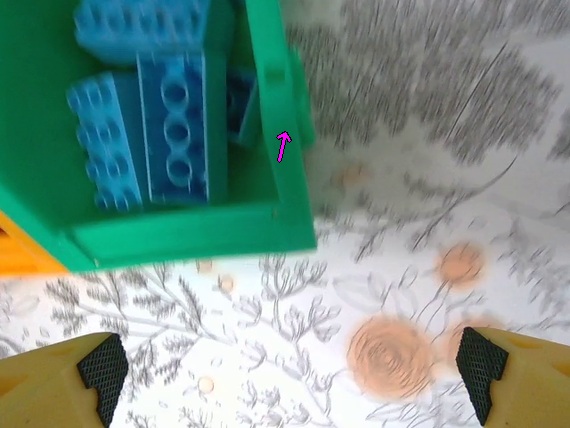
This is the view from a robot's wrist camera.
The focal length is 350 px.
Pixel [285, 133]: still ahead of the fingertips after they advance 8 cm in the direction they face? No
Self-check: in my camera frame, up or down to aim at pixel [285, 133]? Up
